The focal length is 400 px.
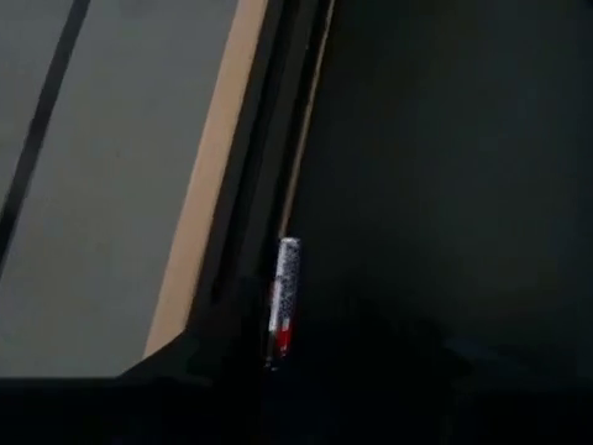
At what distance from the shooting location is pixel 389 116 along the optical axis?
0.483 ft

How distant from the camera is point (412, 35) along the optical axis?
0.153m

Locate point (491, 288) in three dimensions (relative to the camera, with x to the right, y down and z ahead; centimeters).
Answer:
(5.7, 2.0, 12.3)

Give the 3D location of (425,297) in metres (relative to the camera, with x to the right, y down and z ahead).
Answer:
(0.039, 0.023, 0.127)

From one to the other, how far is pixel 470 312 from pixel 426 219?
31 millimetres

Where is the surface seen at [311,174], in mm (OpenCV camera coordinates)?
(5, -17, 146)

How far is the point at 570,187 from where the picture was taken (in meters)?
0.130

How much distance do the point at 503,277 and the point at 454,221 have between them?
0.022 m

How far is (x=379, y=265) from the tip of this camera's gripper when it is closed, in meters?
0.037

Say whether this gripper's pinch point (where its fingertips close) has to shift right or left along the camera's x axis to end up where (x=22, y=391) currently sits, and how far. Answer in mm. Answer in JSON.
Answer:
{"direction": "left", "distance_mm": 25}

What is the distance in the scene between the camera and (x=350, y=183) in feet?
0.471

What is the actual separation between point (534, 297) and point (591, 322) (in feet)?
0.049

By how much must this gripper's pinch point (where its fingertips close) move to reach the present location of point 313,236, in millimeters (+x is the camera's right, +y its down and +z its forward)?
(5, -15, 30)

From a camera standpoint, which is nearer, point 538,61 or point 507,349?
point 507,349

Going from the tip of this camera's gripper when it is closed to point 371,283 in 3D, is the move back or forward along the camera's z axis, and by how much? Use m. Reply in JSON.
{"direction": "forward", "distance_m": 0.024}

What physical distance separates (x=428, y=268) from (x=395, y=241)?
0.53 inches

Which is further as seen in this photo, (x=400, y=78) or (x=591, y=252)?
(x=400, y=78)

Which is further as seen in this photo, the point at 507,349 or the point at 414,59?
the point at 414,59

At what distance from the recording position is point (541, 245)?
0.123 m

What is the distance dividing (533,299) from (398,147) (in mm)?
63

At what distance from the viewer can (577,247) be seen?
12.2 cm

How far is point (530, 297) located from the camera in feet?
0.397

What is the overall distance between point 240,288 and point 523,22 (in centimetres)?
13.4

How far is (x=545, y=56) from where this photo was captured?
14.1 centimetres

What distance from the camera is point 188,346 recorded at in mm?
66
